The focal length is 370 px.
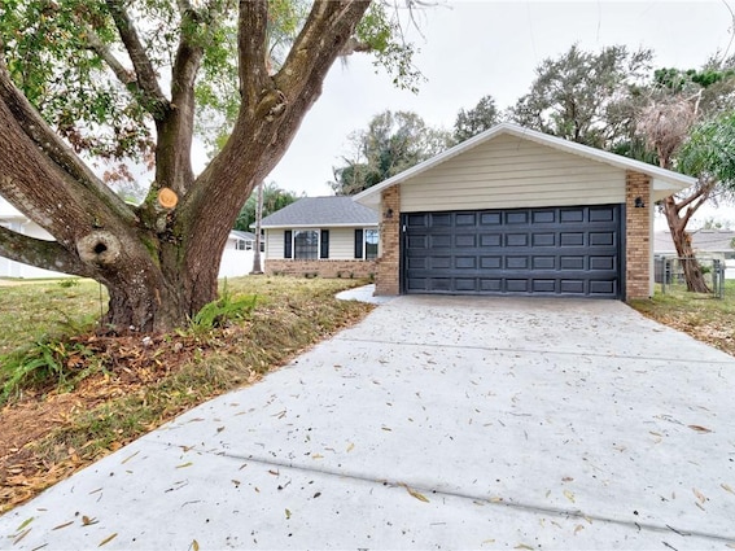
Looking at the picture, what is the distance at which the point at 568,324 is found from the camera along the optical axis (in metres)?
5.23

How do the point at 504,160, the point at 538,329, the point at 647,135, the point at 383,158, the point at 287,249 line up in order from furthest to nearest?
the point at 383,158, the point at 287,249, the point at 647,135, the point at 504,160, the point at 538,329

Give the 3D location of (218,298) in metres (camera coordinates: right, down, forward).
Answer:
(-1.78, 0.28, 4.42)

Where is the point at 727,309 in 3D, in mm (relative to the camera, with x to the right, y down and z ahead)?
(6384, 599, 6370)

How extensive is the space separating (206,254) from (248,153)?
1.20 metres

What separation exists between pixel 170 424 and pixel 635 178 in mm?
8668

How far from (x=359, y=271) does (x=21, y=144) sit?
40.8 feet

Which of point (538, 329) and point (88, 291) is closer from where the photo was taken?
point (538, 329)

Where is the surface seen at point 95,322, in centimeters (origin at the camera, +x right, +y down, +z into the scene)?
(-292, 50, 400)

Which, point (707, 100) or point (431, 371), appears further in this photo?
point (707, 100)

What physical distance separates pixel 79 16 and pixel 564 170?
26.8ft

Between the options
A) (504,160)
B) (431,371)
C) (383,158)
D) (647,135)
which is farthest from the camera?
(383,158)

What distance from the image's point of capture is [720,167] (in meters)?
8.21

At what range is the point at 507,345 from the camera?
423 centimetres

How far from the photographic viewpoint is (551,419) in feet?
7.97

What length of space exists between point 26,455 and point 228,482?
133 cm

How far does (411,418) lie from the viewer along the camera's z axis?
2484 millimetres

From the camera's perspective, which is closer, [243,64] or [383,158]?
[243,64]

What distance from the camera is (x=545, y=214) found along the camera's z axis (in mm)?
7779

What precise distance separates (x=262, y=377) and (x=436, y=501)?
212 cm

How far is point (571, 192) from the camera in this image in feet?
24.8

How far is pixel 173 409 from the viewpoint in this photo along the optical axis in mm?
2721

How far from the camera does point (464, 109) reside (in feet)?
67.1
